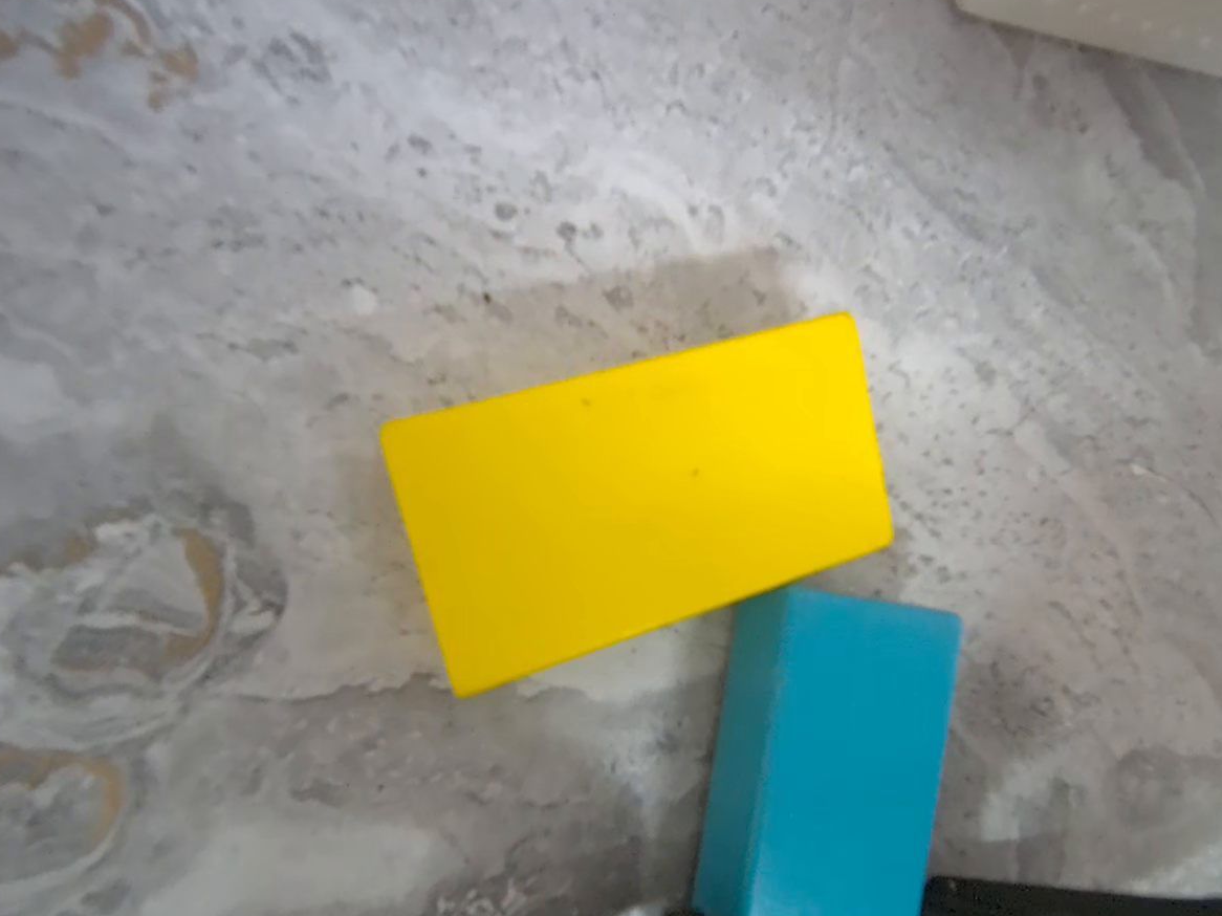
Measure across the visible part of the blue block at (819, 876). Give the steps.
Physical size ≈ 2.9 cm
Opposite edges: (700, 858), (921, 892)
Size in pixels = sqrt((921 - 700)^2 + (892 - 858)^2) = 224 px
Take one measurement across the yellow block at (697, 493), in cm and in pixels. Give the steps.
Physical size ≈ 5.7 cm
Opposite edges: (417, 561), (877, 450)
Size in pixels = sqrt((877 - 417)^2 + (561 - 450)^2) = 473 px
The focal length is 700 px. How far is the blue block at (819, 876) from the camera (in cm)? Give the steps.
Distance from the camera = focal length * physical size / size in pixels = 700 * 2.9 / 224 = 9.1 cm
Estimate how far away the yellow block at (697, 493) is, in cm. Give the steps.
Distance from the camera = focal length * physical size / size in pixels = 700 * 5.7 / 473 = 8.4 cm
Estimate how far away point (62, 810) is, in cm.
8.1
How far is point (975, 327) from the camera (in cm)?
11.3
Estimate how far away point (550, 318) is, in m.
0.093
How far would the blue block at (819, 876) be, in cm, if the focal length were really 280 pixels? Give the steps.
Distance from the camera = focal length * physical size / size in pixels = 280 * 2.9 / 224 = 3.6 cm
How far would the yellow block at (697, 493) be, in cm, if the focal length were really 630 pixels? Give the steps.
Distance from the camera = focal length * physical size / size in pixels = 630 * 5.7 / 473 = 7.6 cm
